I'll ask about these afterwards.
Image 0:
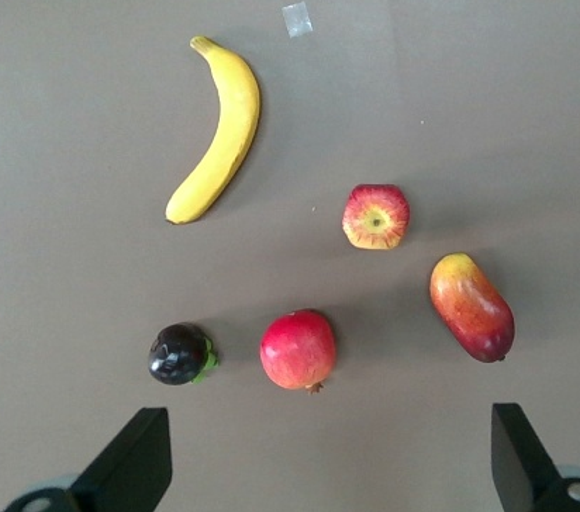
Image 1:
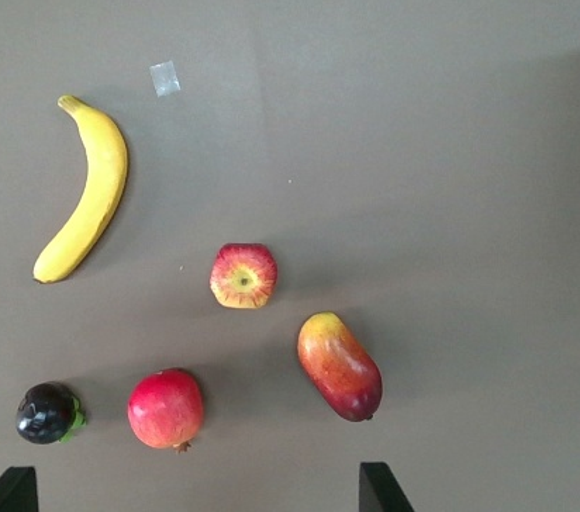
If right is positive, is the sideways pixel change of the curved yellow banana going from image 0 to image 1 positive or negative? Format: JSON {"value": "negative"}
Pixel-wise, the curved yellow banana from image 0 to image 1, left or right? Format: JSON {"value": "left"}
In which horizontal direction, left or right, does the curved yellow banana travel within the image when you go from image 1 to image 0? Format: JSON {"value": "right"}
